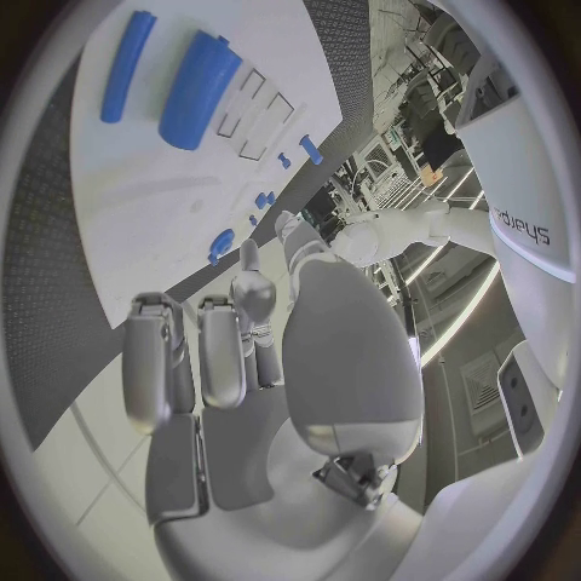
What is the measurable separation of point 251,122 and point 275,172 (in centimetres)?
13.7

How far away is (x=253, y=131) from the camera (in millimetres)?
141

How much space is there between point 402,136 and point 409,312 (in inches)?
121.18

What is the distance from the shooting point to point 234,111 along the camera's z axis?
0.106 meters

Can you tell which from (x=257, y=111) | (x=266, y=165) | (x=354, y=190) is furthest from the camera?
(x=354, y=190)

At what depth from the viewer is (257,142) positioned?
153 mm

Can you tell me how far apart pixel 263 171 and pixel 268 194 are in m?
0.089

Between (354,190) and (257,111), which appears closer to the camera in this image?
(257,111)

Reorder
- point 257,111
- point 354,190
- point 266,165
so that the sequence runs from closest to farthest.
point 257,111
point 266,165
point 354,190

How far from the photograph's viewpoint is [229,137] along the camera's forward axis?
0.420 ft

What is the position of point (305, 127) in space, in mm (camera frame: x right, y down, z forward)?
(31, -197, 200)

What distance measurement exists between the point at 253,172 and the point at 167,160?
13.9cm

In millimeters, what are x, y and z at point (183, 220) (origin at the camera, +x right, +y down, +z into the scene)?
(-129, -69, 177)

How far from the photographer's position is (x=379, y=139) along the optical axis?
1.688m

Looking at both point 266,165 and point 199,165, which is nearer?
point 199,165

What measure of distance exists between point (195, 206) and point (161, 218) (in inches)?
1.84

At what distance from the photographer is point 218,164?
0.150m

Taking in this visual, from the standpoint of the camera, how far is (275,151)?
0.682 ft

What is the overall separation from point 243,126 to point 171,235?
138mm

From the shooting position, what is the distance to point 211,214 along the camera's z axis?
221 mm

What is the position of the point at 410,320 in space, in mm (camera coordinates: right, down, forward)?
(584, 115, 618)

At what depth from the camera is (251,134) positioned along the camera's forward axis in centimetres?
14.4
